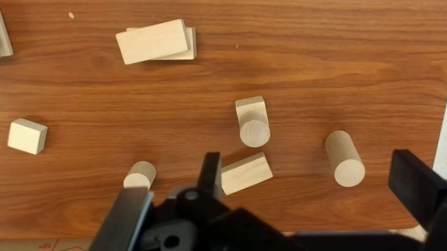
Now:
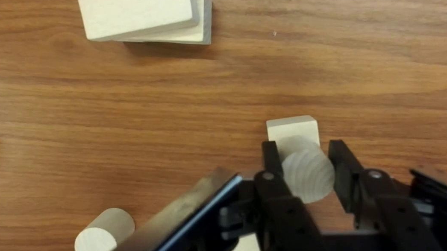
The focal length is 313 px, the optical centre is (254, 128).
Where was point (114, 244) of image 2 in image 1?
[149, 181]
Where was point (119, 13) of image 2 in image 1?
[142, 46]
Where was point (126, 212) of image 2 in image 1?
[150, 163]
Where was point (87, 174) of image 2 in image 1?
[122, 141]
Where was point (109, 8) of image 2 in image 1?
[135, 43]
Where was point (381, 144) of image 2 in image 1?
[305, 110]
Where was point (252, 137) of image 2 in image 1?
[227, 111]
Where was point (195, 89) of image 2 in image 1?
[188, 83]
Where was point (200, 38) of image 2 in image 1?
[191, 57]
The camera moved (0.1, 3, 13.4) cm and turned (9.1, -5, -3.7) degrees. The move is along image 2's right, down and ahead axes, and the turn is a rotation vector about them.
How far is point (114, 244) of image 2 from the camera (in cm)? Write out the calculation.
Same point in image 1: (149, 181)
Lens distortion: small
With the camera's turn undone = (149, 181) rotated by (-9.1, 5, 3.7) degrees = (170, 226)
Disparity in x = 170 - 114 = 56 px
Pixels from centre = 170 - 254 = -84 px
Depth = (focal length * move right - pixels from centre * move ahead) / disparity = (313 * 0.1 - (-84) * 13.4) / 56 = (31.3 - (-1125.6)) / 56 = 1156.9 / 56 = 20.7 cm
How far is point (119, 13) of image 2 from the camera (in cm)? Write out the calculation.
Same point in image 1: (142, 46)
Lens distortion: small
With the camera's turn undone = (142, 46) rotated by (-9.1, 5, 3.7) degrees = (178, 93)
Disparity in y = 93 - 13 = 80 px
Pixels from centre = 93 - 128 = -35 px
Depth = (focal length * move down - pixels from centre * move ahead) / disparity = (313 * 3 - (-35) * 13.4) / 80 = (939 - (-469)) / 80 = 1408 / 80 = 17.6 cm
